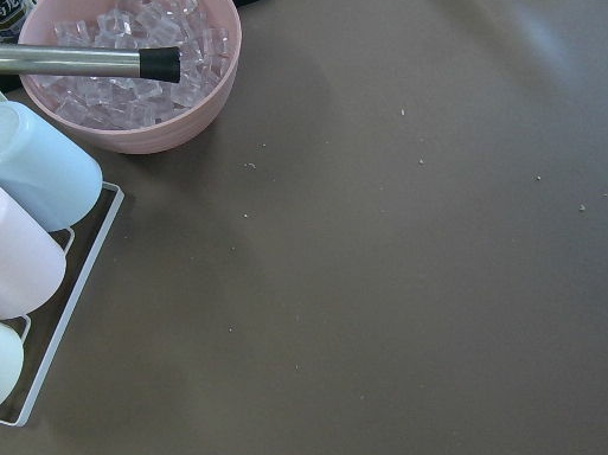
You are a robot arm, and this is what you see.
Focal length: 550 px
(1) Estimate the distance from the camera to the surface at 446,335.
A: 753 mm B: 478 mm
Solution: B
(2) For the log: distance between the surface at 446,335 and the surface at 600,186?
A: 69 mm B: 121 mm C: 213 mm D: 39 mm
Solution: C
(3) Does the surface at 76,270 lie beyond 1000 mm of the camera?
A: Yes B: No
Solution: B
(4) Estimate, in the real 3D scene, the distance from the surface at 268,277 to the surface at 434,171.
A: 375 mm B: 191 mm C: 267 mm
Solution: B
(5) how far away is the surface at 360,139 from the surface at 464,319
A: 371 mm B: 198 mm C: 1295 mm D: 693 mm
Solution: B
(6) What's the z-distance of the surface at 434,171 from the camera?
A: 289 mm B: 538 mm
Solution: B
